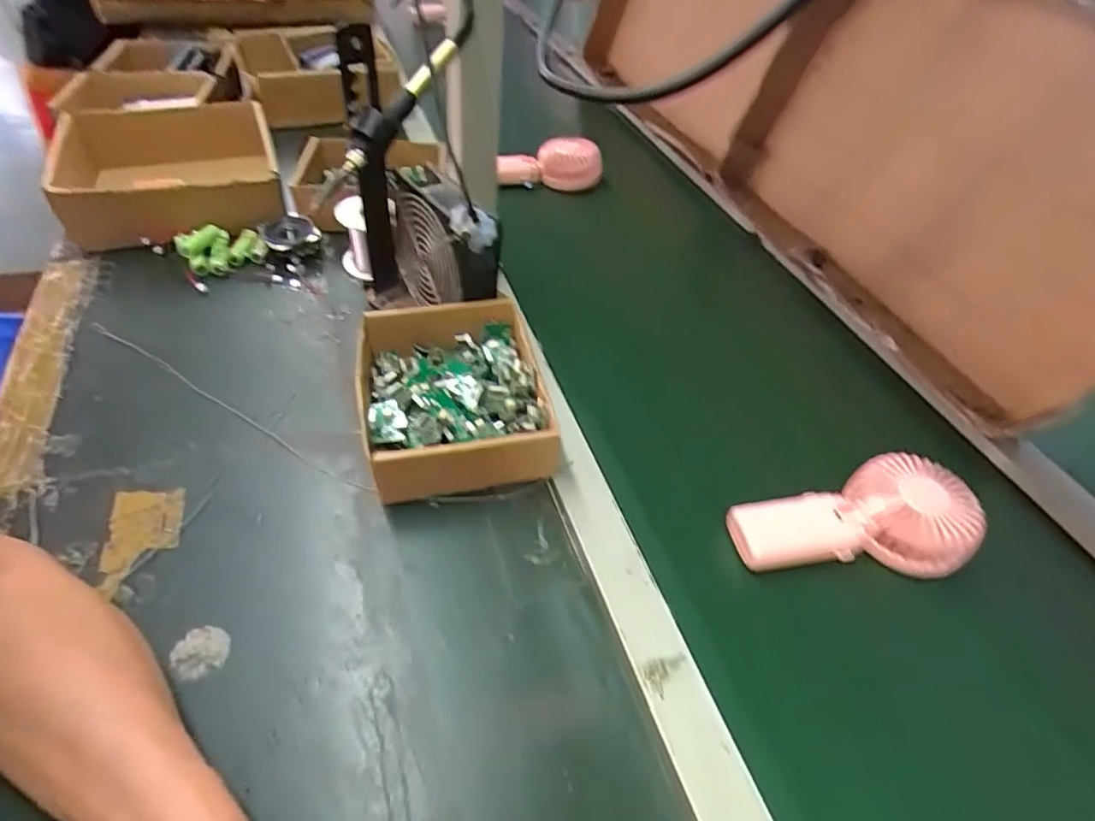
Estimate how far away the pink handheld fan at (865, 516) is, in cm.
43.3
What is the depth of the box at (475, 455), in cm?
47.7
